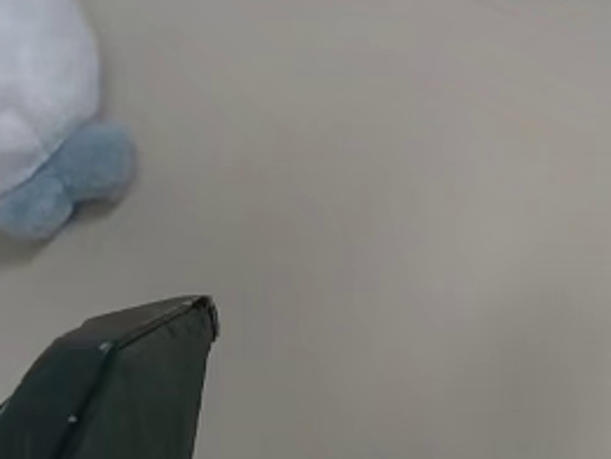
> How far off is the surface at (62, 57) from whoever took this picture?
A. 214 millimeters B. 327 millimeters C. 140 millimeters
A
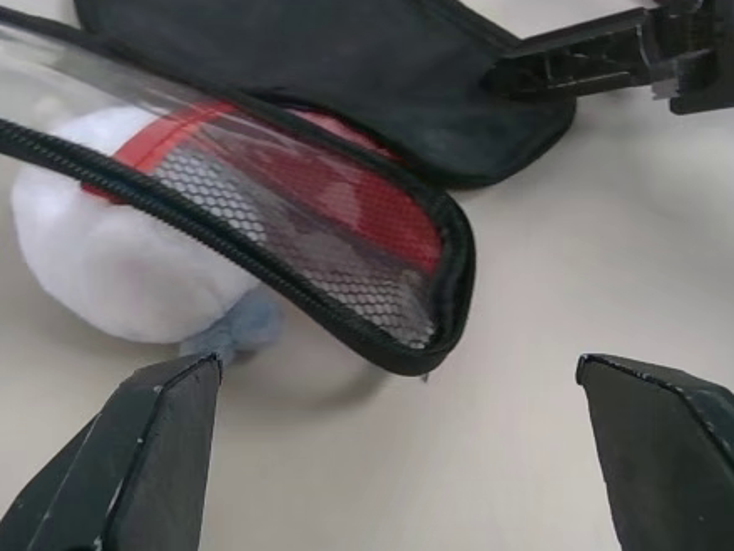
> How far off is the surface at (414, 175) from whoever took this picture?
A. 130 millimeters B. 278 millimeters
B
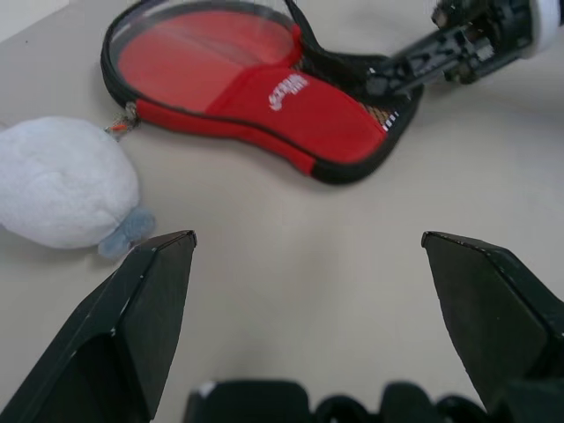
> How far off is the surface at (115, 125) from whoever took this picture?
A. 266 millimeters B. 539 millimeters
A
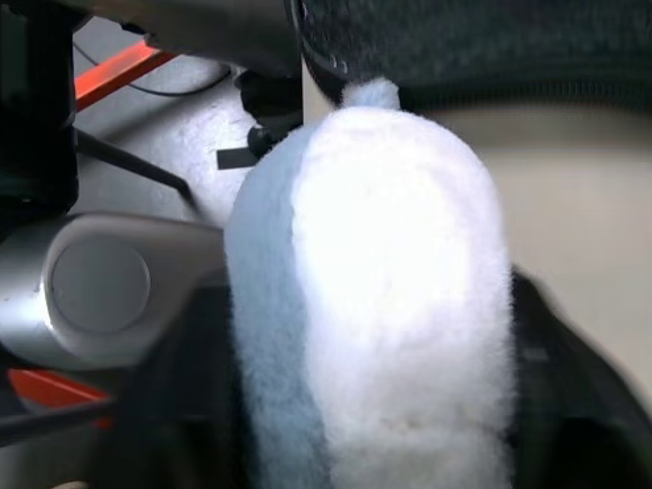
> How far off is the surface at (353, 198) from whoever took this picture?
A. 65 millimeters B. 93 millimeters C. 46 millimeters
A
